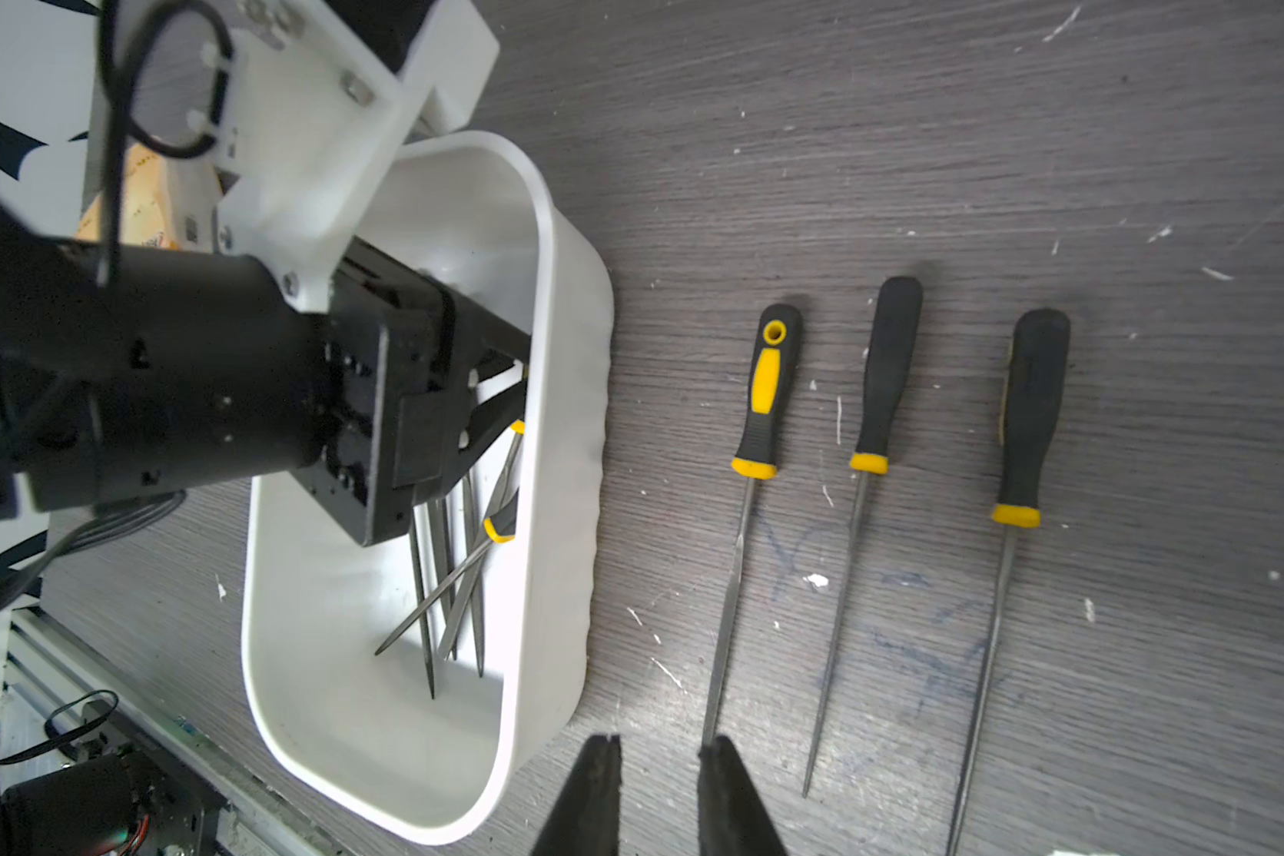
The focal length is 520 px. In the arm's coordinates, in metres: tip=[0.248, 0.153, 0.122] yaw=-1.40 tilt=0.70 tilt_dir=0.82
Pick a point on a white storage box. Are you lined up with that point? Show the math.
White storage box: pixel (415, 760)
Going straight down, the gripper lands at: (808, 632)
Offset right in the picture ≈ -0.163 m
Offset up in the picture ≈ -0.062 m
Picture right, in the arm's axes = (cos(yaw), sin(yaw)) = (cos(-1.40), sin(-1.40)) = (0.170, -0.985)
Picture up, in the arm's axes = (-sin(yaw), cos(yaw)) = (0.985, 0.170)
Move = offset right × picture right + offset up × picture up = -0.163 × (0.170, -0.985) + (-0.062) × (0.985, 0.170) = (-0.089, 0.150) m
Target = tip + move = (0.248, 0.153) + (-0.089, 0.150) = (0.159, 0.303) m
Length of the move = √((-0.089)² + 0.150²) = 0.174 m
Lined up (within 0.02 m)? 0.174 ≥ 0.02, so no
